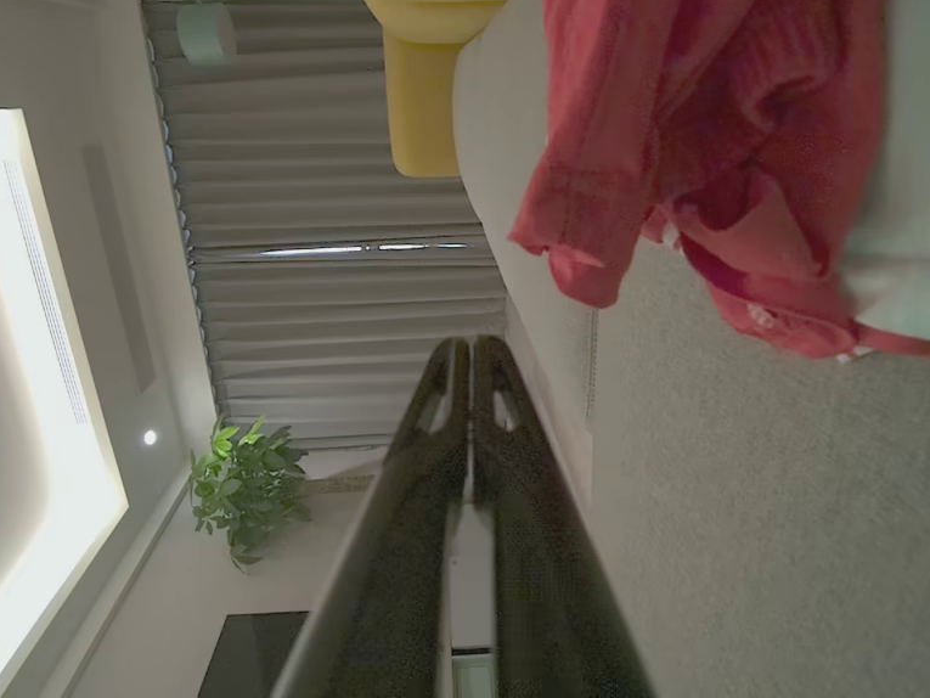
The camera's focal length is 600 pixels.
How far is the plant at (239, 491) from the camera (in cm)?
339.0
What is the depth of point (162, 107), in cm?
347.6
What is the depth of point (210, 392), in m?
4.06
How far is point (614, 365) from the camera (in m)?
0.36
